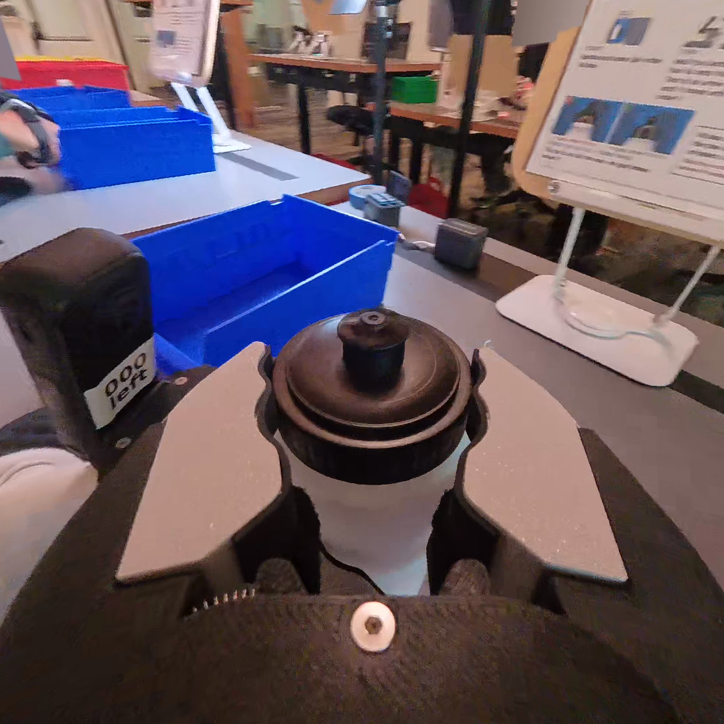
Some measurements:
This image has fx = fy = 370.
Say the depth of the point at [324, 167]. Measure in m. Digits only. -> 0.933
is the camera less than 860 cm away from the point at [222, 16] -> Yes.
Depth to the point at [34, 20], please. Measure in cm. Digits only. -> 464.6
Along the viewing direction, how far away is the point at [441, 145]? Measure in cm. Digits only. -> 197.7
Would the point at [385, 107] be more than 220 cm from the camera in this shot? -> No.
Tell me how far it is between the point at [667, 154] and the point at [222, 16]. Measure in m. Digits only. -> 5.338
